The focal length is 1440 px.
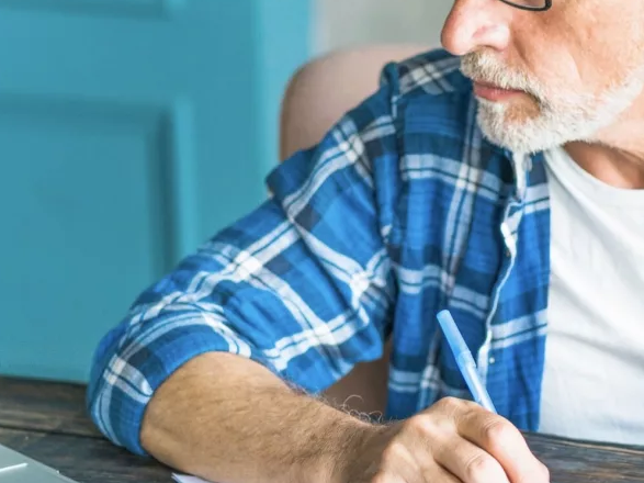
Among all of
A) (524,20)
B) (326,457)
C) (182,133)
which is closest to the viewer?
(326,457)

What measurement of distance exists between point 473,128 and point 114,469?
58 cm

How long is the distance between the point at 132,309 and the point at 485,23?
453 mm

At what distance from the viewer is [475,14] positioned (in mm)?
1408

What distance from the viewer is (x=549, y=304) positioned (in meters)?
1.57

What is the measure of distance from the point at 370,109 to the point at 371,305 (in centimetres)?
22

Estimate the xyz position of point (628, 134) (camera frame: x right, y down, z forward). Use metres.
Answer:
(0.33, -0.11, 1.51)

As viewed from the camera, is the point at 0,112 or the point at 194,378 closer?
the point at 194,378

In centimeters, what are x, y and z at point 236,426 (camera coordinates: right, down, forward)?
(-7, 16, 124)

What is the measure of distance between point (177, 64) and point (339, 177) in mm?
1194

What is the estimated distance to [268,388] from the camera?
1318 mm

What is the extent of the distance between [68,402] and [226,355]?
16cm

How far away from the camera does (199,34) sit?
2686mm

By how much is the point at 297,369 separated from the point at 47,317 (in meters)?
1.60

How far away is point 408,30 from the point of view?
279cm

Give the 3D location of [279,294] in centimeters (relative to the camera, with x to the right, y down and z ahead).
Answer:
(-4, 6, 152)

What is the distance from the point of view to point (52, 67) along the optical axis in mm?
2783

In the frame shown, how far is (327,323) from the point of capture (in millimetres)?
1559

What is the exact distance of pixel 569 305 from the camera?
61.6 inches

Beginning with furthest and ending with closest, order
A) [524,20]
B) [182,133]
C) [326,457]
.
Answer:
1. [182,133]
2. [524,20]
3. [326,457]

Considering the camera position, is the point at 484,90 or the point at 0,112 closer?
the point at 484,90

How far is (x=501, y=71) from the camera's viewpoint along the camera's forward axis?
1.44 meters

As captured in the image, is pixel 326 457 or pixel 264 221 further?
pixel 264 221
